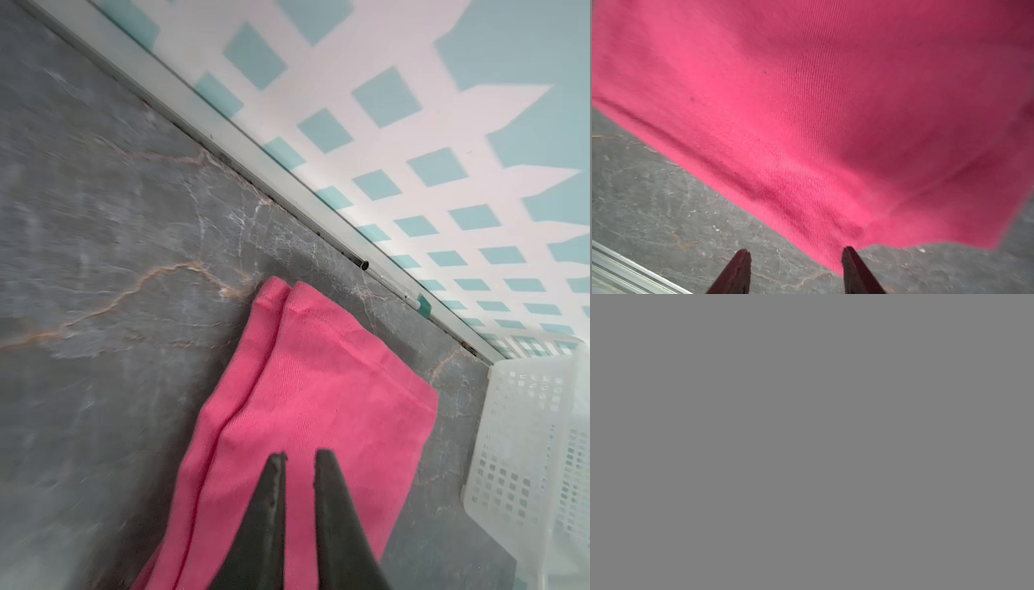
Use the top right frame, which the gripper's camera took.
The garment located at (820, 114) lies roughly 3 inches from the fingertips.
